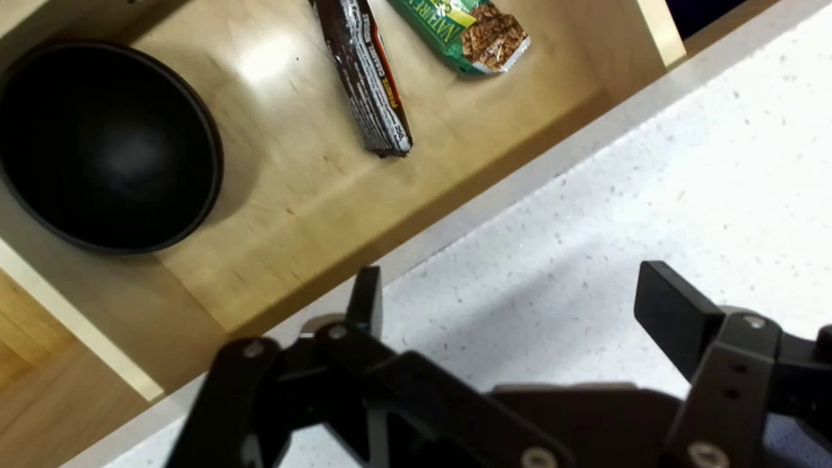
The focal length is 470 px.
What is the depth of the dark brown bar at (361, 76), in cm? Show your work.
Real size ~ 3.4 cm
Endpoints: (342, 84), (389, 66)
Size in the image = sqrt((389 - 342)**2 + (84 - 66)**2) = 50 px
Depth = focal length * real size / size in the image = 470 * 3.4 / 50 = 32.0 cm
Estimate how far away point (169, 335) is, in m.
0.32
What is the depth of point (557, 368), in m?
0.23
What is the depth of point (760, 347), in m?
0.10
